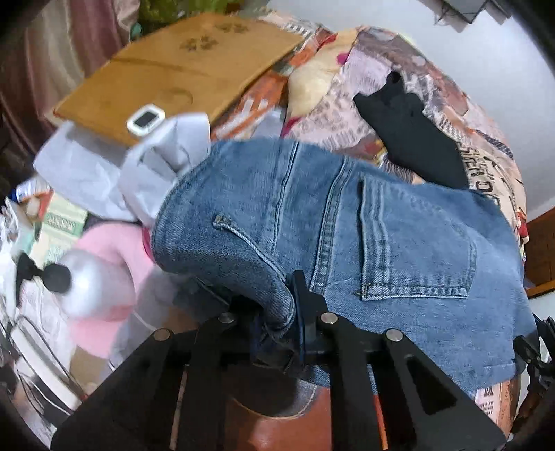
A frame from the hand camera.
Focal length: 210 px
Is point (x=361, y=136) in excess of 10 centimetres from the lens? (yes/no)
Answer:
Yes.
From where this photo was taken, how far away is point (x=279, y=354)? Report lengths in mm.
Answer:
112 millimetres.
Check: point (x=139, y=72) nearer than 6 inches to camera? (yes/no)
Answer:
No.
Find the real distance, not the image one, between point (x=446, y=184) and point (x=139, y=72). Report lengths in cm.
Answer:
55.4 centimetres.
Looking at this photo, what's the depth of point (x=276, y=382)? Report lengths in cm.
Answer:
11.8 centimetres.
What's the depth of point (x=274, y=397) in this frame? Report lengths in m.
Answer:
0.113 metres.
